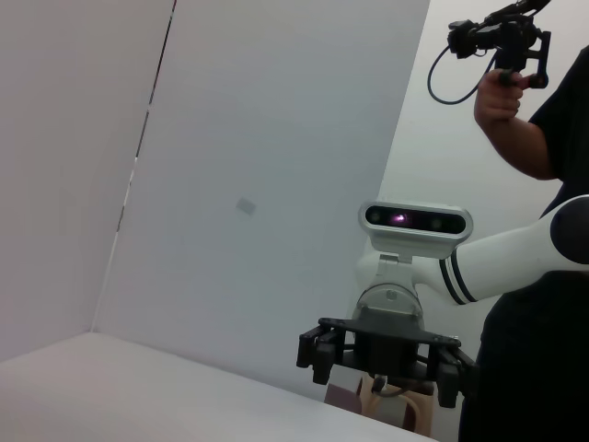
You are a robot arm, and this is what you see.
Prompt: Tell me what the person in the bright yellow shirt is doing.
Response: The person's clothing is black, not bright yellow, and they are holding up a black device.

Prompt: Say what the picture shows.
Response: The picture shows a white robot arm with a black gripper beside a person in dark clothes who is holding up a black handheld device.

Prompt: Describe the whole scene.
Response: A white robot arm with a black two-fingered gripper and a mounted camera bar reaches over a white surface, with pale panels behind it. A person in dark clothing stands at the right, holding up a black device with a cable. Some brownish items are partly visible behind the gripper.

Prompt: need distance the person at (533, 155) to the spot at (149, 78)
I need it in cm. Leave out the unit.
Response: 61.5

